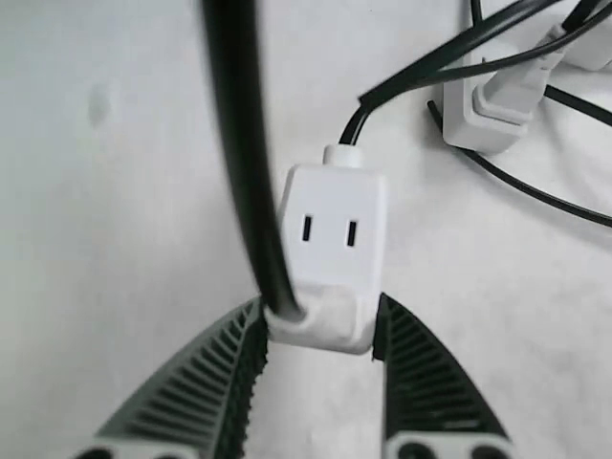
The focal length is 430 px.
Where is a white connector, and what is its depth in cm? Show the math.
Position in the image: (335, 201)
Edges: (315, 348), (346, 145)
Apparent size = √((346 − 315)² + (348 − 145)²) = 205 px
Real size ≈ 6.0 cm
Depth = focal length × real size / apparent size = 430 × 6.0 / 205 = 12.6 cm
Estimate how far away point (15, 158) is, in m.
0.204
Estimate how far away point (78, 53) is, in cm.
21.2
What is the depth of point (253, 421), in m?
0.164
